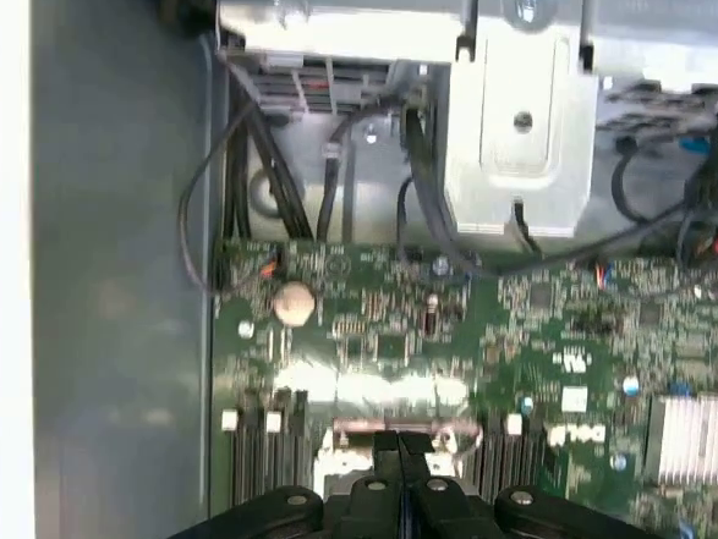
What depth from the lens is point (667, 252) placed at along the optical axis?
251mm

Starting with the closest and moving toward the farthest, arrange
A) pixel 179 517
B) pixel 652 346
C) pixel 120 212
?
pixel 120 212
pixel 179 517
pixel 652 346

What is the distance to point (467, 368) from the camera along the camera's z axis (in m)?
0.25

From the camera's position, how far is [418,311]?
0.802 ft

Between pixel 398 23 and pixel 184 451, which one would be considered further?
pixel 184 451

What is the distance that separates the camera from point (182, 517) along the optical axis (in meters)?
0.21

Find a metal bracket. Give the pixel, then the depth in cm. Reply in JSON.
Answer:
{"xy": [519, 127], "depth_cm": 15.5}

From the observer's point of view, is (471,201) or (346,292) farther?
(346,292)

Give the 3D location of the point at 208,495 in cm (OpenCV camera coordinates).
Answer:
(-7.7, 11.7, 25.0)

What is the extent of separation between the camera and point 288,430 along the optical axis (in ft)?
0.81

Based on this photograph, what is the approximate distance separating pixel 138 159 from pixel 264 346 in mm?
117

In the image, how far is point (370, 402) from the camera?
24.8 cm

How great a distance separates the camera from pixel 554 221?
0.519ft

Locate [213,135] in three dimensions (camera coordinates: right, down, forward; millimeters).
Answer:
(-69, -64, 230)

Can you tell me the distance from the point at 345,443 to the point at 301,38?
0.19 m

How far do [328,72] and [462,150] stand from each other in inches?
2.32

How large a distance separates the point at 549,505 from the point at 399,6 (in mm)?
145

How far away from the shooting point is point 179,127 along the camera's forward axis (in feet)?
0.62
